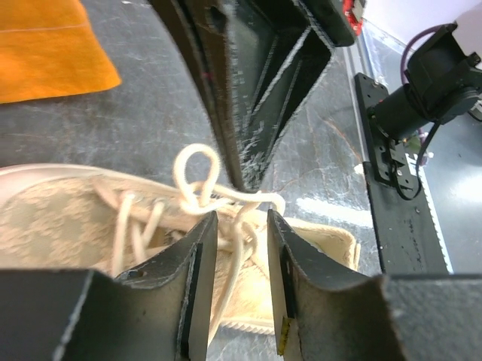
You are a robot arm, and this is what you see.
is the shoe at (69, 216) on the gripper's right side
No
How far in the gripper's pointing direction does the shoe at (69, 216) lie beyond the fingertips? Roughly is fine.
Roughly 0.01 meters.
